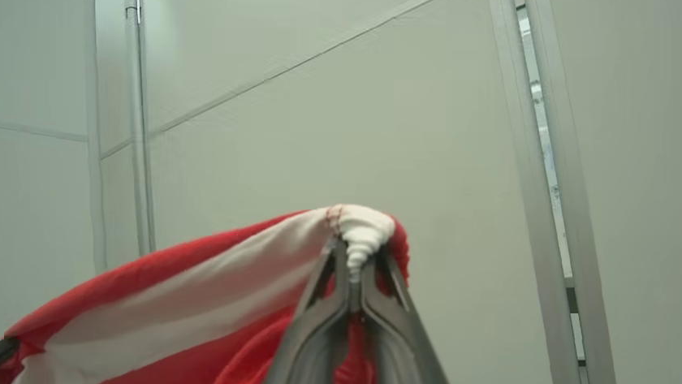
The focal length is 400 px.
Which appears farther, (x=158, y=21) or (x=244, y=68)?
(x=158, y=21)

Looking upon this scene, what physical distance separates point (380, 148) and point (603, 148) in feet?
0.908

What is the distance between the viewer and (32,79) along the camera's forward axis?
0.854m

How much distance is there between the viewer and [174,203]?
0.811 m

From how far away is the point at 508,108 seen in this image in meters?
0.504

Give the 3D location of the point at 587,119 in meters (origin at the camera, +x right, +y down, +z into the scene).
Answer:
(0.286, -0.084, 0.464)

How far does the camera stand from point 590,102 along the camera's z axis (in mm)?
464

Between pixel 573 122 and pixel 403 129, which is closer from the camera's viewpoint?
pixel 573 122

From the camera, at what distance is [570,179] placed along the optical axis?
18.43 inches

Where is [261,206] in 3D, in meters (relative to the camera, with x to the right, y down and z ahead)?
(-0.139, 0.026, 0.697)

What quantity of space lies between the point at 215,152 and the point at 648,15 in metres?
0.667

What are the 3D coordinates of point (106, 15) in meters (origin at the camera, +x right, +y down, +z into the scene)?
(-0.546, -0.411, 0.941)

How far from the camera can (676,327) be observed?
16.39 inches

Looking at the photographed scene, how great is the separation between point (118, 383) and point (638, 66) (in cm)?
55.9

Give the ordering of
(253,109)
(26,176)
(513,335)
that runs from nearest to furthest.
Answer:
(513,335) < (253,109) < (26,176)

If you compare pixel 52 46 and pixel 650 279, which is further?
pixel 52 46

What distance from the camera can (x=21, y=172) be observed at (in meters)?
0.816

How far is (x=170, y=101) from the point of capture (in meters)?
0.825

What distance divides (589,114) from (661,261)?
181mm

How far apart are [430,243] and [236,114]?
42.0cm

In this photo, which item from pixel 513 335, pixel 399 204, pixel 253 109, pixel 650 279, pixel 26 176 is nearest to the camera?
pixel 650 279

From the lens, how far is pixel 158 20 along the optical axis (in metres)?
0.854

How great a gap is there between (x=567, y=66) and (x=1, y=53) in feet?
3.408
